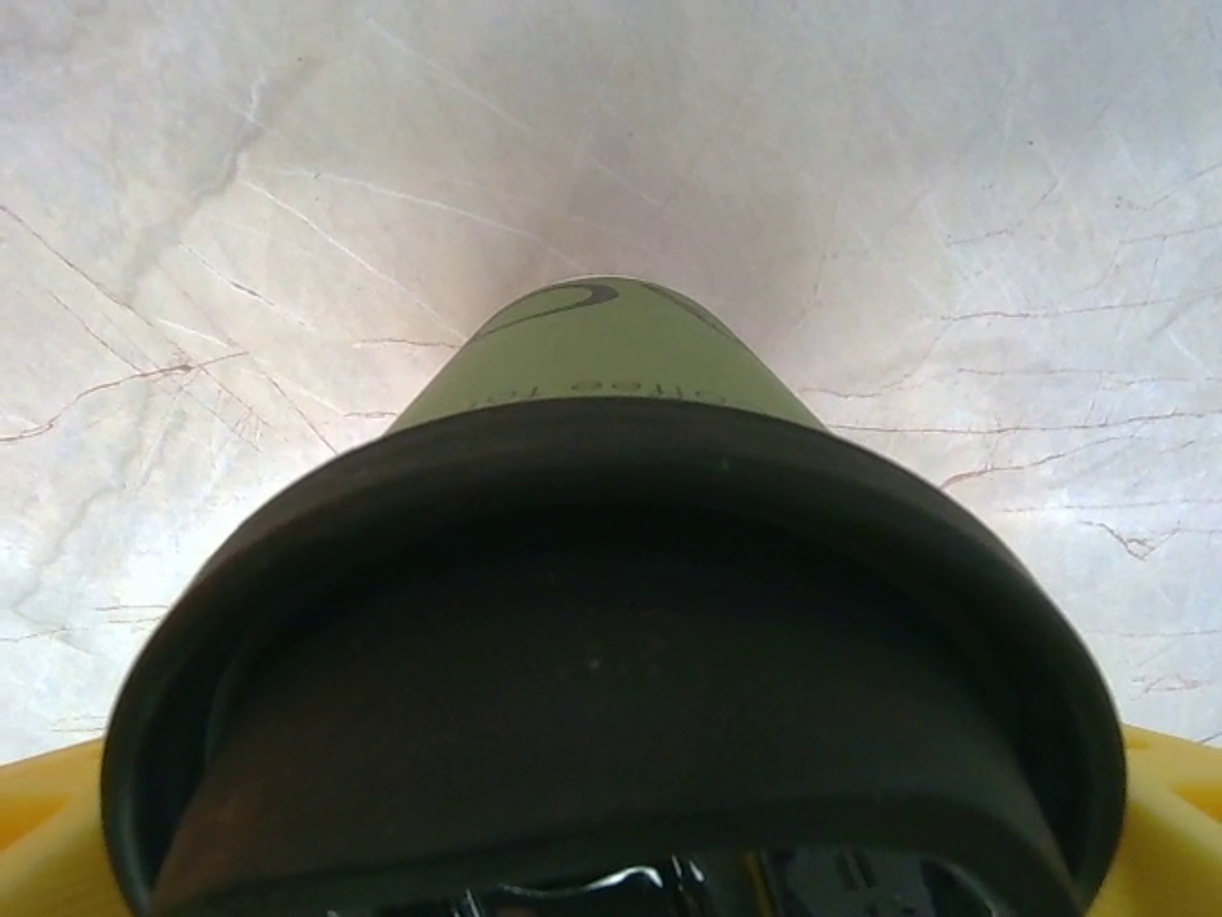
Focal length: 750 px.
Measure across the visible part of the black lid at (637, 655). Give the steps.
Real size: about 7.6 cm
Endpoints: (141, 657), (1087, 655)
Size in pixels = sqrt((1087 - 141)^2 + (657 - 655)^2) = 946 px
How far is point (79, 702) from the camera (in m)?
0.203
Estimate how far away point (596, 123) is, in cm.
13.9
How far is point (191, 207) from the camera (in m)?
0.145
